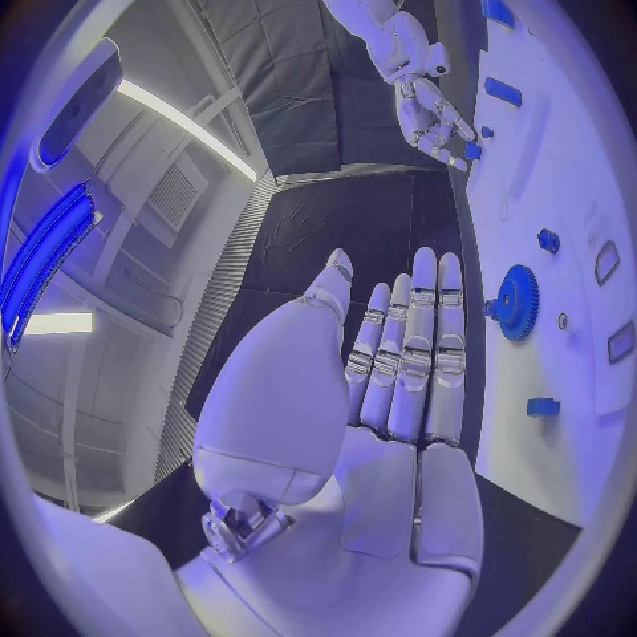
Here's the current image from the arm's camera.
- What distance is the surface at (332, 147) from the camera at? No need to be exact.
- About 105 cm.
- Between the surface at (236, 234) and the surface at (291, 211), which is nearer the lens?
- The surface at (291, 211).
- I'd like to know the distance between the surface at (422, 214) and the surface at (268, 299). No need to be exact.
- About 95 cm.
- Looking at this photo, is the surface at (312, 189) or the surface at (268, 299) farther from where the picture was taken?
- The surface at (312, 189).
